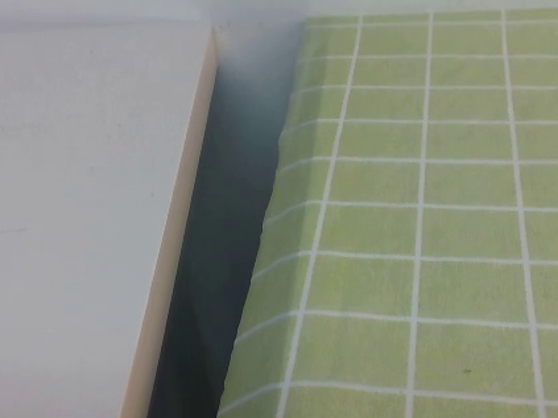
**What is the depth value of the spot at pixel 4,372?
A: 25.0 inches B: 13.2 inches**
B

**What's the range from the camera to the spot at pixel 182,53?
A: 216.2 inches B: 100.7 inches C: 21.9 inches D: 46.9 inches**
C

**camera to the spot at pixel 197,396 distance pls
A: 121.3 inches B: 63.2 inches C: 33.0 inches D: 17.2 inches**
C

